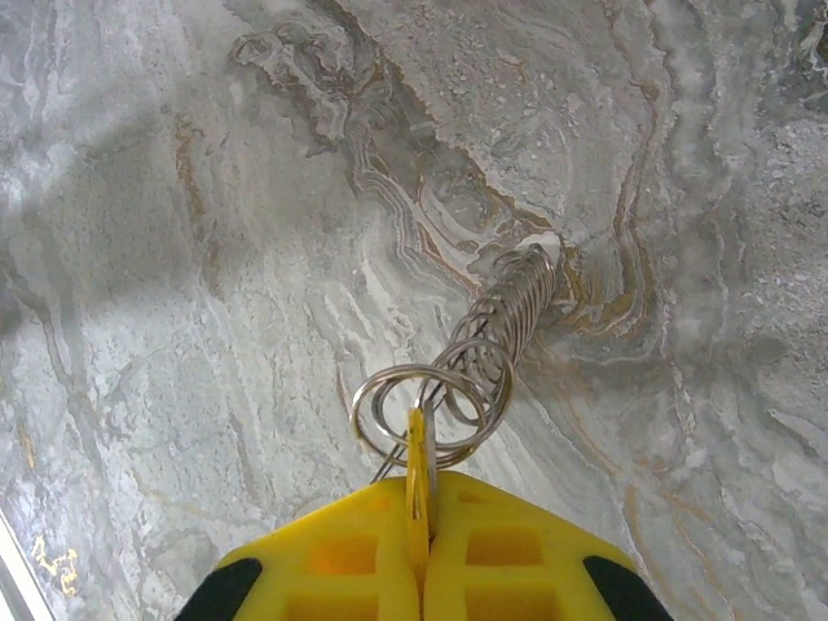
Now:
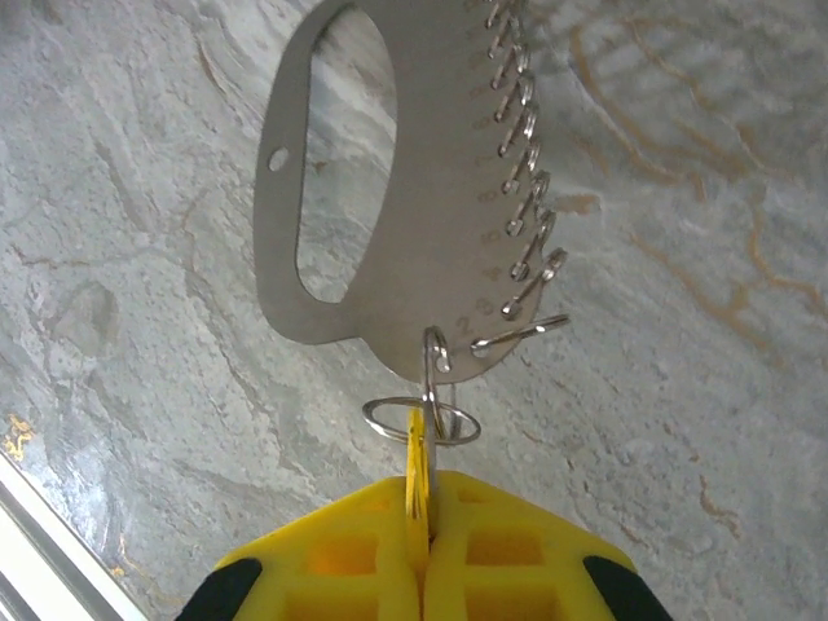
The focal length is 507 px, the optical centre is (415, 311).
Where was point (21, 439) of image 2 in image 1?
out of view
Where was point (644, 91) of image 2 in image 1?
[672, 555]
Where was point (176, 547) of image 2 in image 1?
out of view
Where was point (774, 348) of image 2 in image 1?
out of view
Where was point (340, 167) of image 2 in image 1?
hidden
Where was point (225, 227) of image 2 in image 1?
hidden
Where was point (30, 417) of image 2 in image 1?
out of view
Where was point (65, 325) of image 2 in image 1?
[166, 559]
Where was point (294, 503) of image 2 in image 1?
out of view
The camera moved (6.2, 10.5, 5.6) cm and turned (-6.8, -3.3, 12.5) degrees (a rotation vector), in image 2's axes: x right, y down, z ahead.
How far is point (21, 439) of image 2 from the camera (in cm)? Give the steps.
In image 1: out of view, so can't triangulate
Depth by eye ≈ 20.7 cm
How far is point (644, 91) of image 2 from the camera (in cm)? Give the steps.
In image 1: (672, 555)
Lens distortion: small
Without the rotation = (672, 555) rotated by (6.8, 3.3, -12.5) degrees = (738, 429)
Shift in y = 429 − 91 = 338 px
Pixels from centre = 429 − 311 = 118 px
Depth = (focal length × move down − pixels from centre × move ahead) ÷ shift = (507 × 10.5 − 118 × 5.6) ÷ 338 = (5323.5 − 660.8) ÷ 338 = 4662.7 ÷ 338 = 13.8 cm
